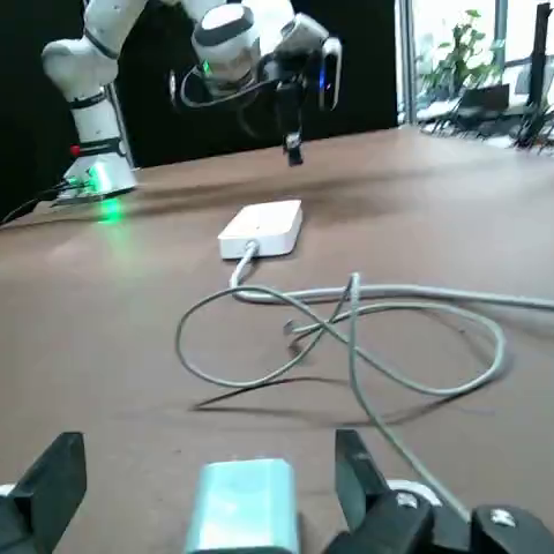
The in-plane displacement between the gripper axis and the phone charger @ (245, 513) amounts to 0.4 inches to the right and 1.4 inches down.
The alignment correction needed for the power strip @ (271, 224) in the gripper's frame is 1.9 inches to the right and 3.0 inches up.
Only counting the approach direction, the phone charger @ (245, 513) is forward of the fingertip plane by 0.4 inches.
The gripper's remaining advance to be level with the power strip @ (271, 224) is 16.1 inches.
